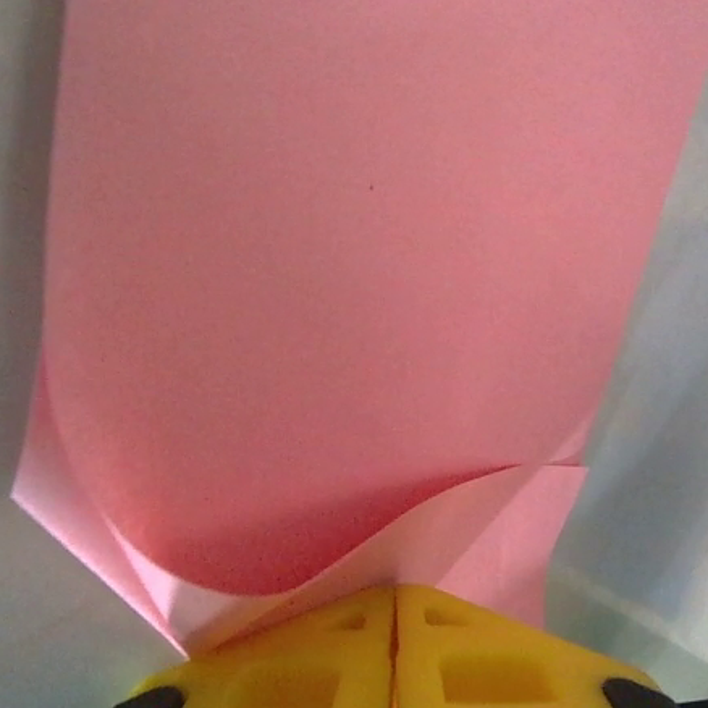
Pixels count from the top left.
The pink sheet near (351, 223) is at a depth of 0.069 meters.
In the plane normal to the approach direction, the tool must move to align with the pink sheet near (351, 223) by 0.005 meters to the left and 0.057 meters up.
